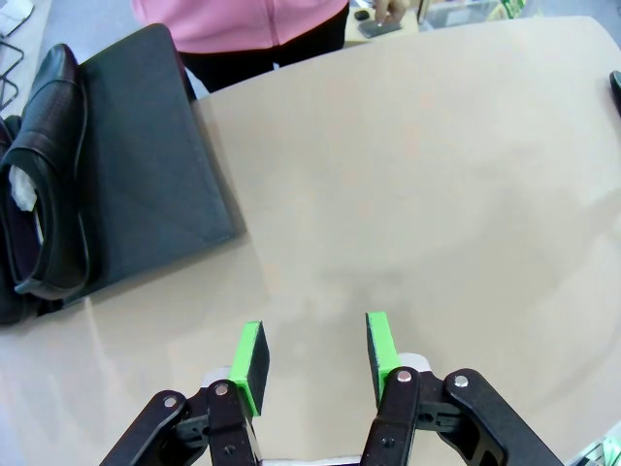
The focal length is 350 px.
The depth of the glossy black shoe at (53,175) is 9.3 in.
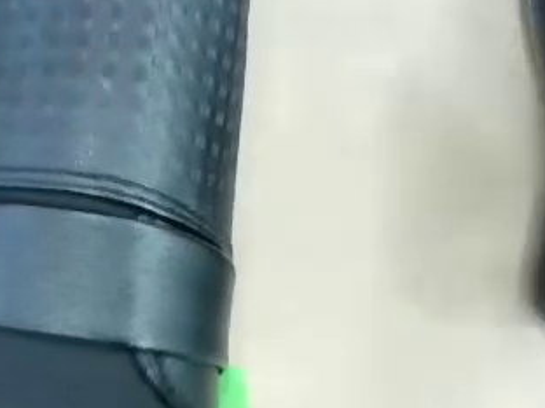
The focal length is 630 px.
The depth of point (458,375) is 13.4 in.
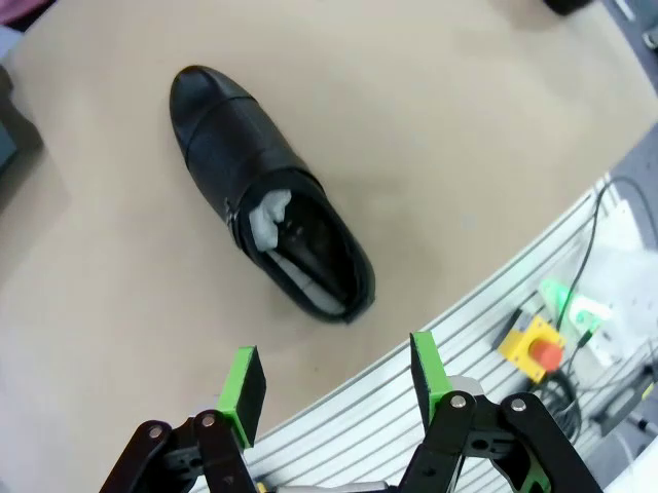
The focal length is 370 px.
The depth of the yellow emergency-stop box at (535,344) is 17.6 in.
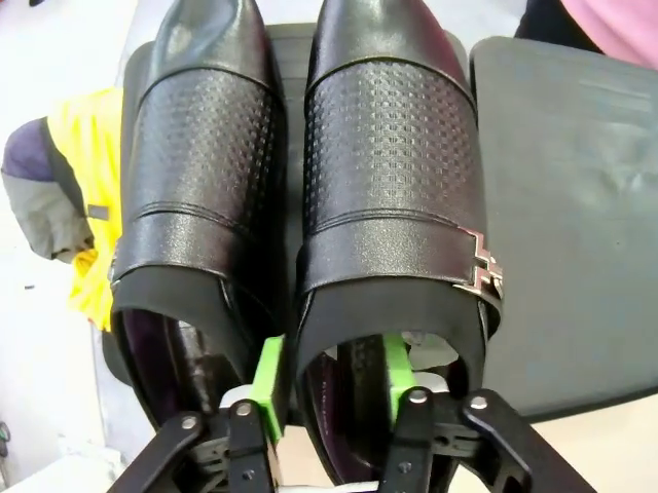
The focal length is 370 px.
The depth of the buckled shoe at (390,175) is 5.2 in.
